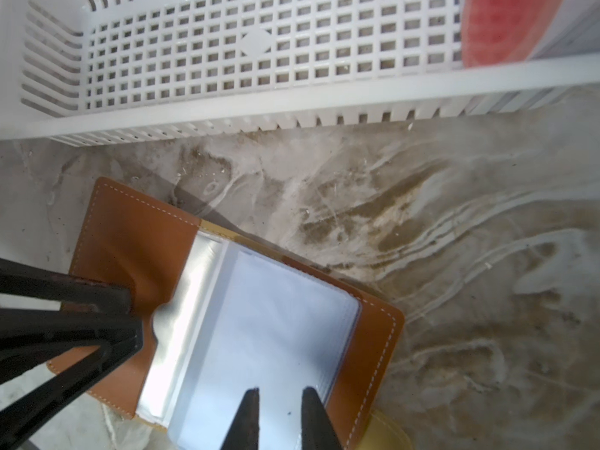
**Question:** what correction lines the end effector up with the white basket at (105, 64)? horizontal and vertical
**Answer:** 4.0 in left, 3.8 in up.

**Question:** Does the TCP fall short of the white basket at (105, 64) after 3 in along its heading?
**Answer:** Yep.

